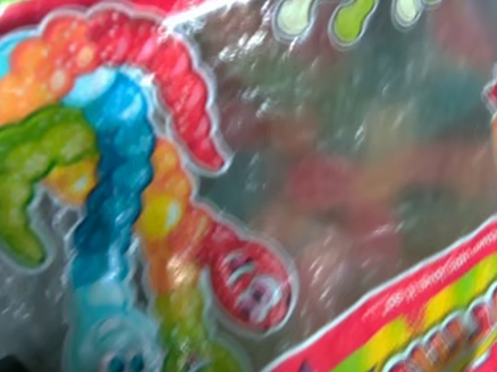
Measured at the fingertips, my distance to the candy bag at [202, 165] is 47 mm.
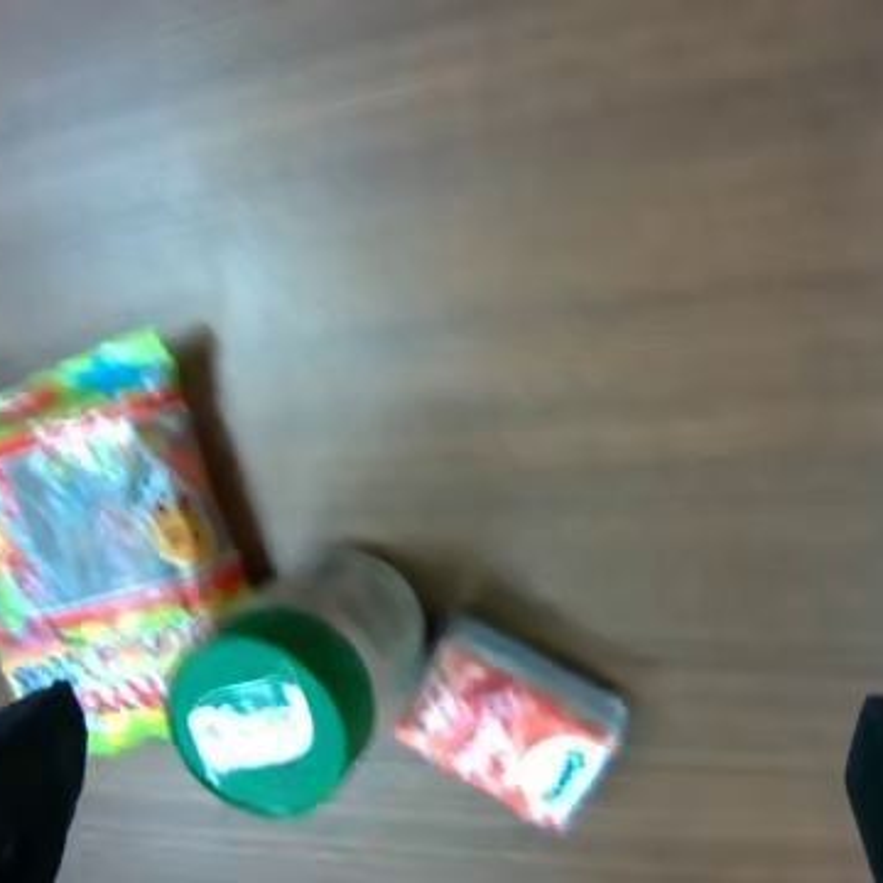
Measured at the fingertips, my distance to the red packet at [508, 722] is 202 mm.
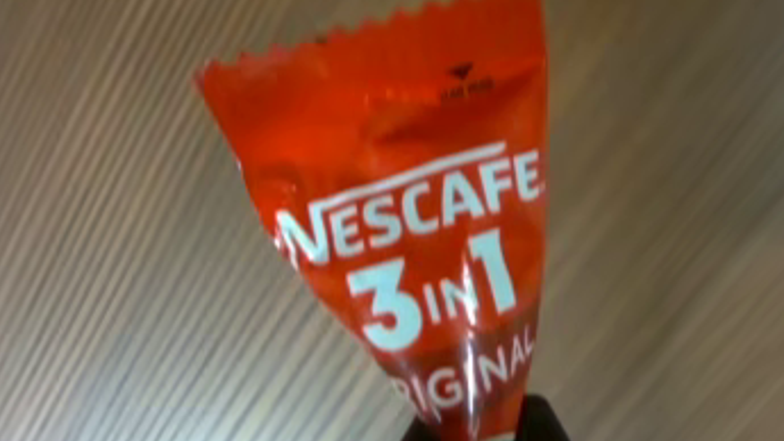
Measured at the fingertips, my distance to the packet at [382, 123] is 47 mm.
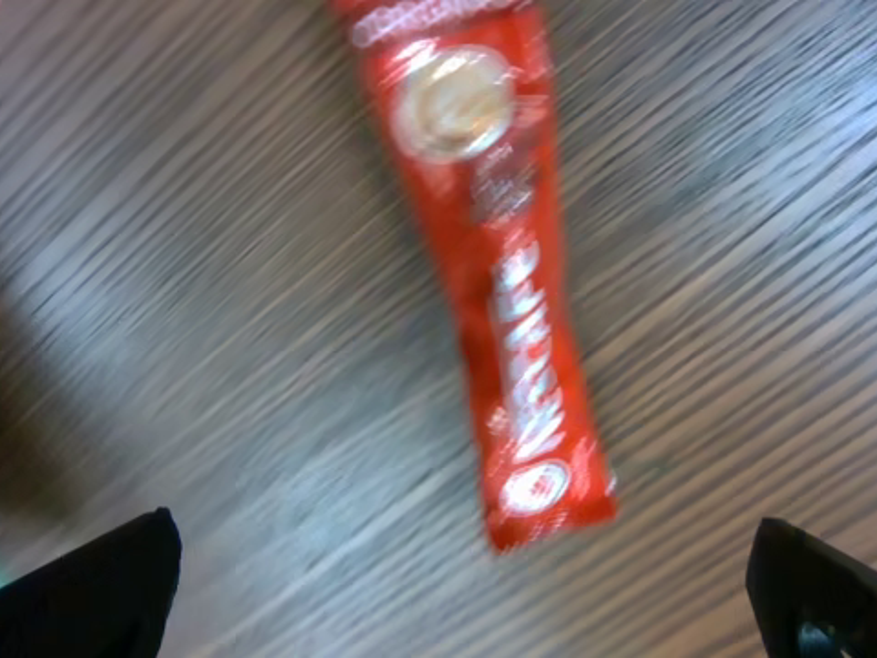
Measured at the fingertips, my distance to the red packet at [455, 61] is 77 mm.
